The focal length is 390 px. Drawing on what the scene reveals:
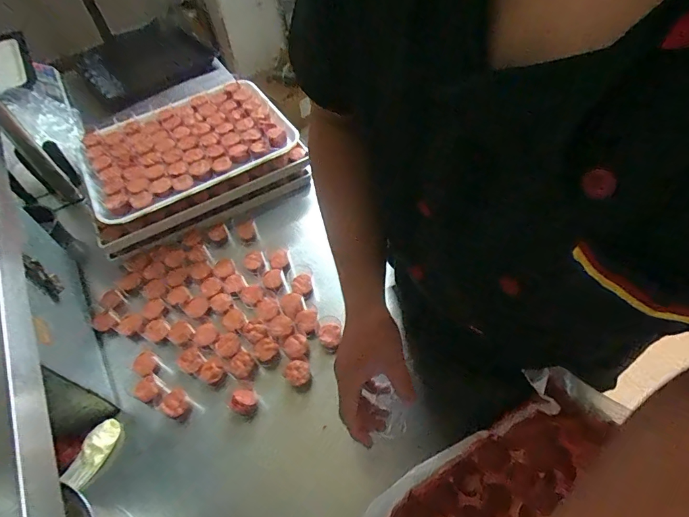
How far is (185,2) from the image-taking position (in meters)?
2.096

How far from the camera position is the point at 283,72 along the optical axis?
212.2 centimetres

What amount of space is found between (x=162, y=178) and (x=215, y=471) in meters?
0.530

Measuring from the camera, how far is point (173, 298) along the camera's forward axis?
717mm

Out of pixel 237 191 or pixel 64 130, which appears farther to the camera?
pixel 64 130

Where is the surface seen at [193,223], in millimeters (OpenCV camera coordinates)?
(-307, -72, 801)

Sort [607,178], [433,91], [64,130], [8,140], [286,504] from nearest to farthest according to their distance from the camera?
[607,178] < [433,91] < [286,504] < [8,140] < [64,130]

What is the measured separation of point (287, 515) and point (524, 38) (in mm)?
626

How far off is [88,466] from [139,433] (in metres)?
0.073

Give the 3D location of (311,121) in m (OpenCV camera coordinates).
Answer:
(-0.041, -0.171, 0.490)

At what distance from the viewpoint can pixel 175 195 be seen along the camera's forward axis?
75.5cm

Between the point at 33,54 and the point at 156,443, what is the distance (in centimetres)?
127.3

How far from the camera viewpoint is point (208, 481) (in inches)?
23.06

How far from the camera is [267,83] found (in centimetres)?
207.7

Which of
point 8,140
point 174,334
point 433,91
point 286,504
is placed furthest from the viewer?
point 8,140

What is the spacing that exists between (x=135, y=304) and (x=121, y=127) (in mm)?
407

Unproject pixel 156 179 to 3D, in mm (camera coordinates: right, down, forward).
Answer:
(-365, -154, 766)

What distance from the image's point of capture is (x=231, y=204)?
2.700 feet

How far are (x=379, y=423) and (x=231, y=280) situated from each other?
1.284 feet

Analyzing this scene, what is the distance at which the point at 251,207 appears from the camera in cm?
84.1

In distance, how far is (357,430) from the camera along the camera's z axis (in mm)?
446

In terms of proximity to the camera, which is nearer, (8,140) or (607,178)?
(607,178)

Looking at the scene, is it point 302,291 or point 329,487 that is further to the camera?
point 302,291
